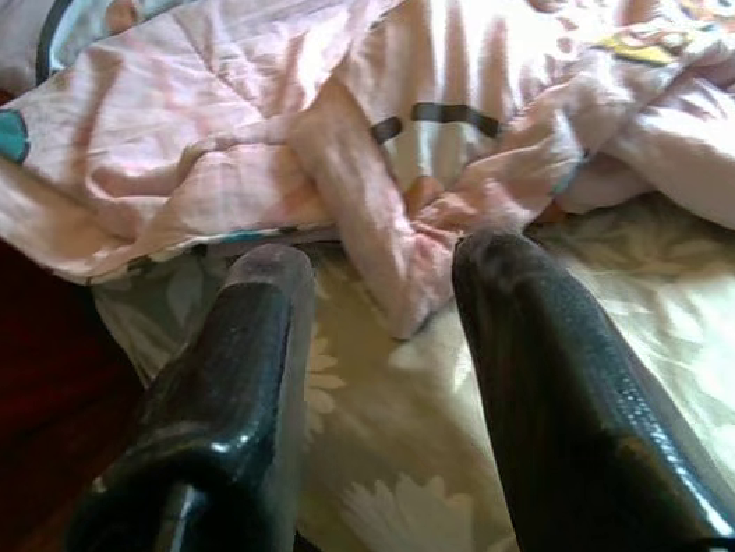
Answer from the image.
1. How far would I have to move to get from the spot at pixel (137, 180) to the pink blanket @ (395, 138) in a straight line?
18.8 cm
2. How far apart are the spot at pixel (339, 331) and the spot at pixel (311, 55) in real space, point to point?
28.1 cm
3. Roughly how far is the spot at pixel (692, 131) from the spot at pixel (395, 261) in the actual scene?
20.0 cm
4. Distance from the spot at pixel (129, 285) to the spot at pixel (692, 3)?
58.8 cm
